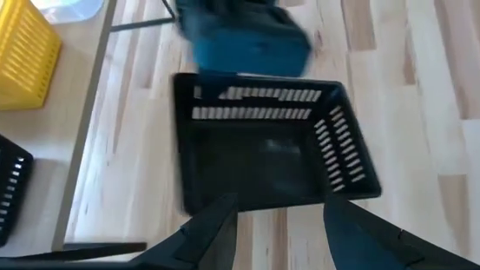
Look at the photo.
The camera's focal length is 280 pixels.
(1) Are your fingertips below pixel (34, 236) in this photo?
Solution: no
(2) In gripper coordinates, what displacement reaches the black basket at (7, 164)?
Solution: 9.3in to the left; 1.3in down; 5.3in forward
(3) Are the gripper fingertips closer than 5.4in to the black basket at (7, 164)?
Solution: no
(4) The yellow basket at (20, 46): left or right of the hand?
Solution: left
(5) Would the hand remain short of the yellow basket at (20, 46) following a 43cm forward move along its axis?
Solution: no
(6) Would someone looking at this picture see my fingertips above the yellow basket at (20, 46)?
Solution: no
